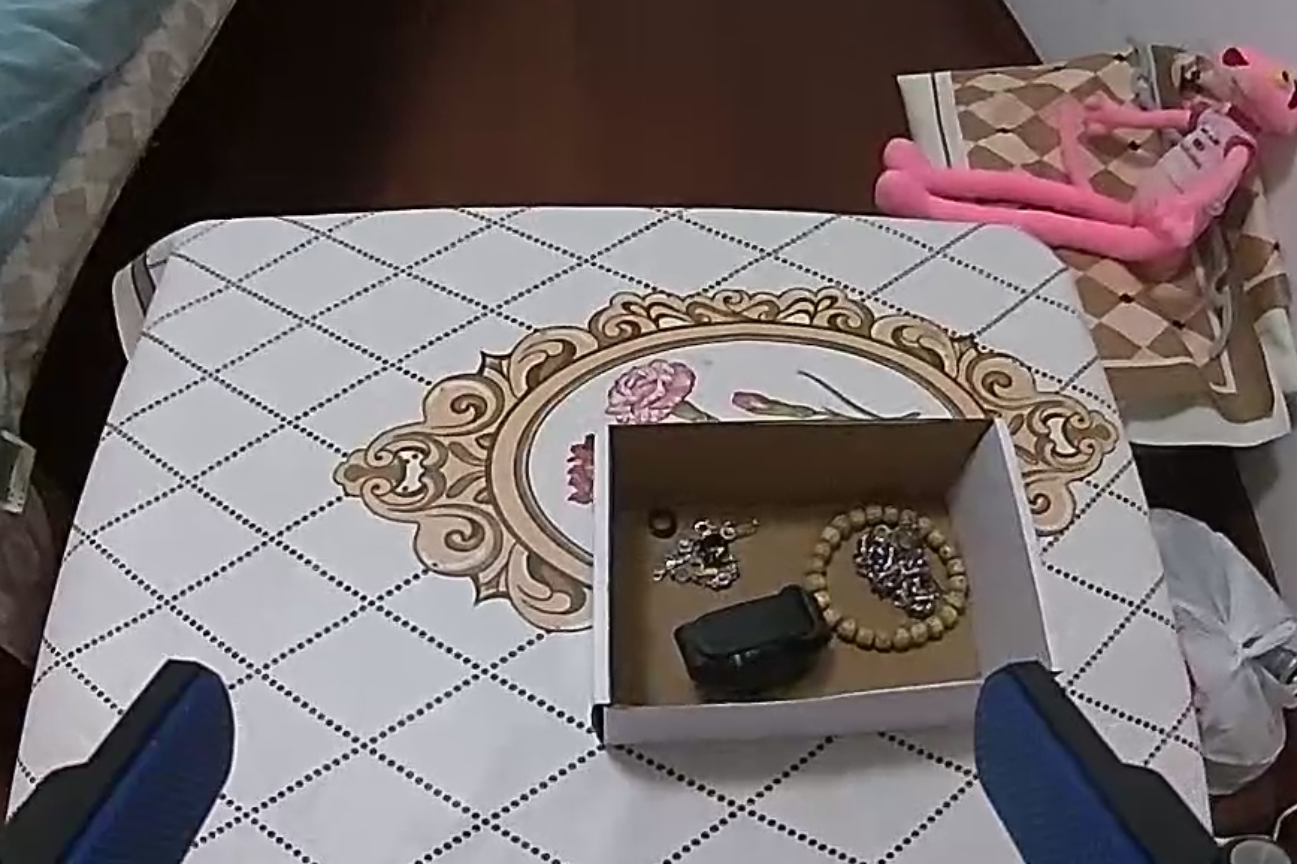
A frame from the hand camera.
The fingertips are 10.3 inches off the table.
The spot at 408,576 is 0.0 inches above the table.
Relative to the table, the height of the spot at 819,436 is 2.4 inches.
